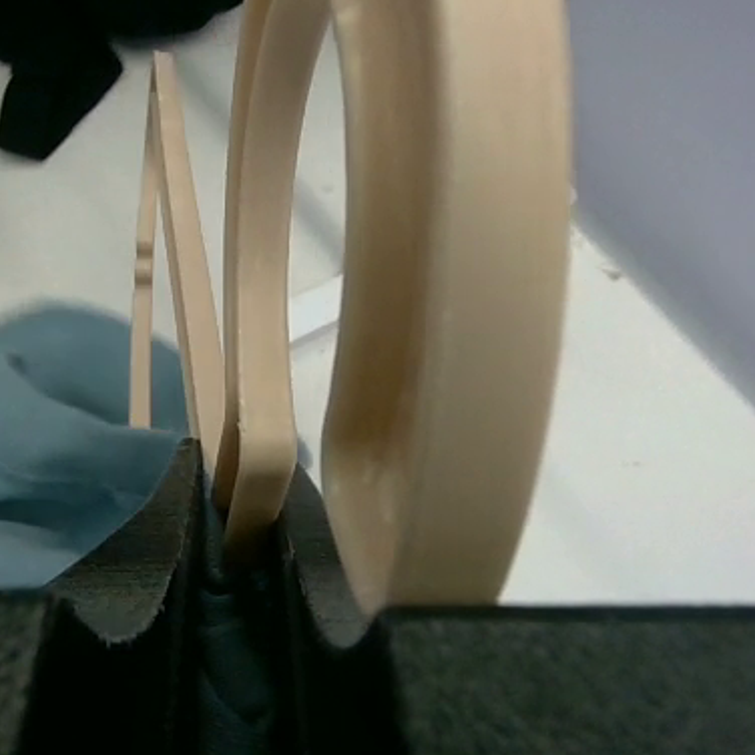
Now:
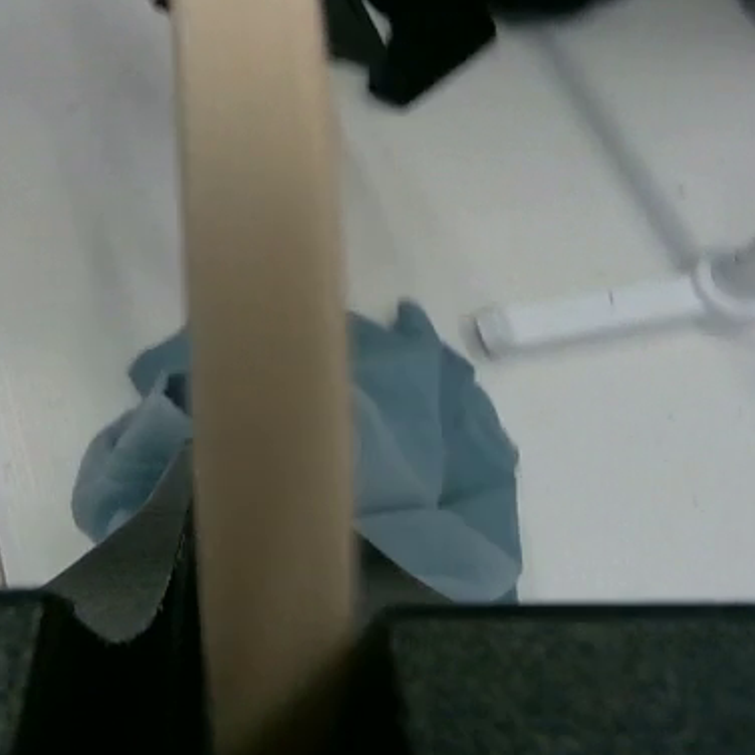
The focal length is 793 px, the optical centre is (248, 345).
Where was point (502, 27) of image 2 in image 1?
[126, 55]
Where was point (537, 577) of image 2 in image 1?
hidden
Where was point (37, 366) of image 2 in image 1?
out of view
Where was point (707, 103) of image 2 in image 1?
[336, 96]
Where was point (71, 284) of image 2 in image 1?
out of view
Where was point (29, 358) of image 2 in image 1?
out of view
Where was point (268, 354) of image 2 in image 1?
moved
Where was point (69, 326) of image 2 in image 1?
out of view
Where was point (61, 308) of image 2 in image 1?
out of view
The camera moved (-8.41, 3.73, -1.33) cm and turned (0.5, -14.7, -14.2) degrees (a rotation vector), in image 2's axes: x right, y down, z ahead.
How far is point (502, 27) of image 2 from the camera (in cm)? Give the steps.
In image 1: (126, 55)
Lens distortion: small
Corrected for the turn = (126, 55) rotated by (-0.5, 14.7, 14.2) degrees = (403, 65)
Shift in x = 403 − 502 = -99 px
Pixels from centre = 403 − 248 = 155 px
Depth = (focal length × move right − pixels from centre × move ahead) / shift = (793 × (-8.41) − 155 × (-1.33)) / (-99) = (-6669.13 − (-206.15)) / (-99) = -6462.98 / (-99) = 65.3 cm
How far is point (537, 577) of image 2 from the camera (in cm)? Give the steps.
In image 1: hidden, so can't triangulate
Depth by eye ≈ 47.5 cm
